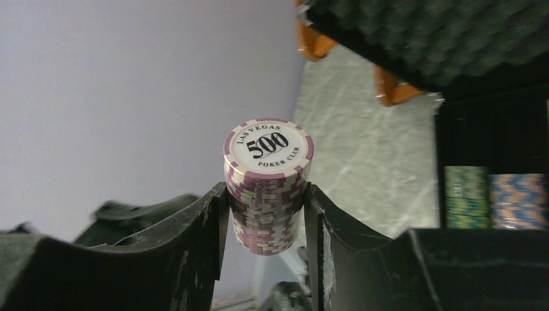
- is the point at (191, 239) closer than 20 centimetres to the camera
- Yes
- is the point at (78, 179) closer than 40 centimetres to the camera
- No
- is the point at (498, 156) closer than 10 centimetres to the camera
- No
- is the point at (105, 26) closer than 20 centimetres to the camera
- No
- is the point at (389, 230) closer than 20 centimetres to the camera
- No
- is the point at (175, 289) closer than 9.9 centimetres to the camera
- Yes
- How far off is the point at (105, 26) from the point at (389, 230)? Use a full sentence.
- The estimated distance from the point at (105, 26) to the point at (389, 230) is 54.4 centimetres.
- distance from camera to the point at (390, 107)? Use a full sentence.
- The distance from the camera to the point at (390, 107) is 42.6 centimetres.
